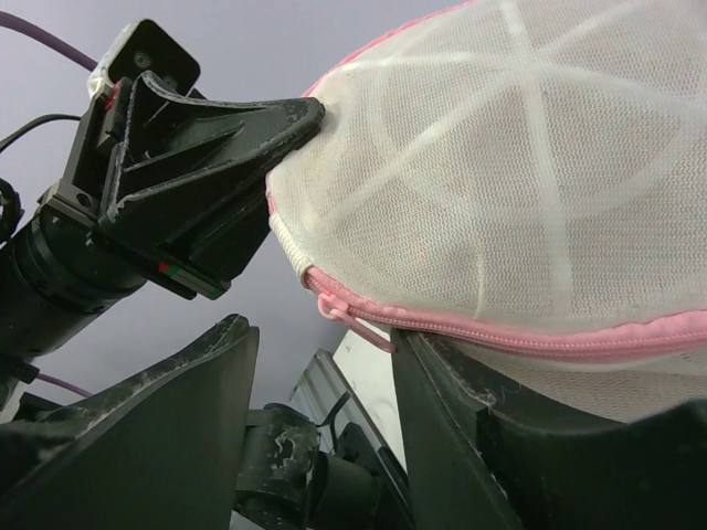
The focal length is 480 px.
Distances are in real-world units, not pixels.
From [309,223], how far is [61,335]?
170 millimetres

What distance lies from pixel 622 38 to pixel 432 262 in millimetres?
89

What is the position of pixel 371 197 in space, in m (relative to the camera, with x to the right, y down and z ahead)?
(0.005, -0.020, 0.143)

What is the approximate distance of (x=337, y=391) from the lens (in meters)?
0.599

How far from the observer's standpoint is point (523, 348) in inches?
5.08

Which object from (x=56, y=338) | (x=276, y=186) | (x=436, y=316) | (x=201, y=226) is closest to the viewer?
(x=436, y=316)

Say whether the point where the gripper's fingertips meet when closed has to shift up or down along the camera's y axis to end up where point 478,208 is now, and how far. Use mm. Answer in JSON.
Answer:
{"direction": "up", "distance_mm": 34}

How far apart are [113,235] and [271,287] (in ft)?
1.653

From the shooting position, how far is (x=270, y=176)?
16.1 centimetres

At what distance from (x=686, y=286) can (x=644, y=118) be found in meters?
0.046

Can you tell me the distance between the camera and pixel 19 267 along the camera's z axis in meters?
0.213

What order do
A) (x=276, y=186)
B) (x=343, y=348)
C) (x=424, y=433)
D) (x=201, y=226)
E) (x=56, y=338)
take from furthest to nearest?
(x=343, y=348)
(x=56, y=338)
(x=201, y=226)
(x=276, y=186)
(x=424, y=433)

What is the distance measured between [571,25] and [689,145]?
0.052m

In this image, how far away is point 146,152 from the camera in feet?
0.627

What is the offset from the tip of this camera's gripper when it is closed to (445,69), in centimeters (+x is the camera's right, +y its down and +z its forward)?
(3.9, -8.0, 0.4)

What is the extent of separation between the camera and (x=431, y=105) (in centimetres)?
14.8

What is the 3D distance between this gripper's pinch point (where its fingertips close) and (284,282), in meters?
0.534

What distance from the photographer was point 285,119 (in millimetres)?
161

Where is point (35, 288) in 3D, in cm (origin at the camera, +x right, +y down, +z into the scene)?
(-14.7, 1.1, 21.4)

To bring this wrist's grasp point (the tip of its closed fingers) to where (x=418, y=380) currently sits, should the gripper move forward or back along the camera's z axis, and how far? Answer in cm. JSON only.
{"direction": "back", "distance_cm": 4.2}

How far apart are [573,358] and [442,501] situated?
63mm

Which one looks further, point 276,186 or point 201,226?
point 201,226

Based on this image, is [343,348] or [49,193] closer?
[49,193]

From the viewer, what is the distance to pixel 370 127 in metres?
0.152

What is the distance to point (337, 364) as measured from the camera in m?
0.644

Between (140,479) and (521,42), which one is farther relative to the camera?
(521,42)

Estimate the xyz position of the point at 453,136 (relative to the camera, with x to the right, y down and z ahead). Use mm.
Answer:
(29, -38, 142)
